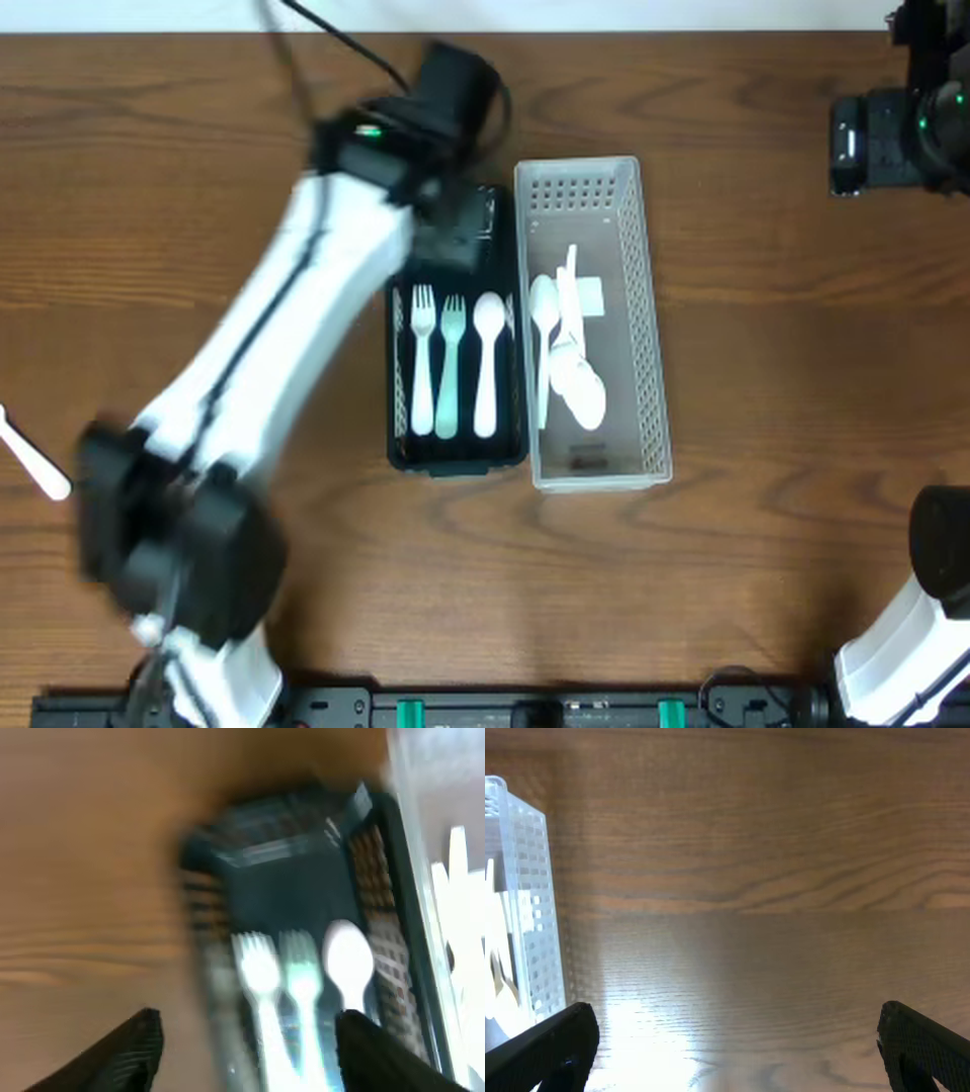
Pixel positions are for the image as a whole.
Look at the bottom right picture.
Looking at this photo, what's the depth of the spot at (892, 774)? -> Looks like 0.370 meters.
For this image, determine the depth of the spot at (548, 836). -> About 0.353 meters.
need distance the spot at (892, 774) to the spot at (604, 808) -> It's about 0.325 meters.
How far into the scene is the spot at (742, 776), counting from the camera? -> I'd say 0.360 meters.
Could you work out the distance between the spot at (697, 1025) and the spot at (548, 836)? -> roughly 0.267 meters
